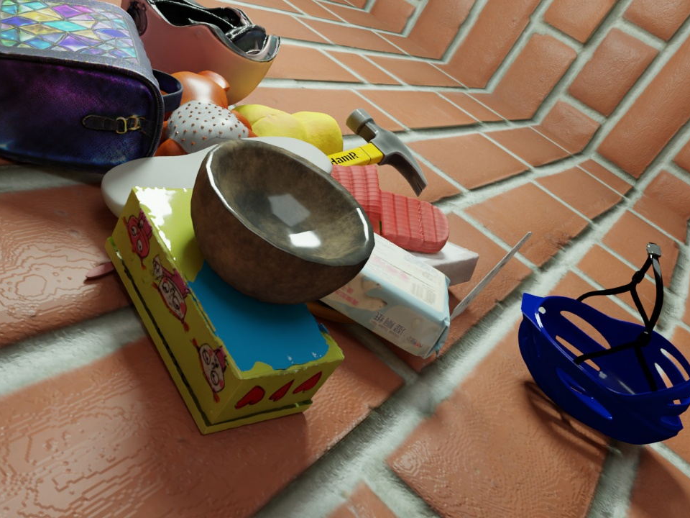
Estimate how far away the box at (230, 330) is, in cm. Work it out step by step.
Opposite edges: (163, 188), (284, 416)
Physical span ≈ 23.0 cm
Span in the image = √((284 - 163)² + (416 - 188)²) = 258 px
Focal length ≈ 660 px
Depth = focal length × physical span / span in the image = 660 × 23.0 / 258 = 58.8 cm
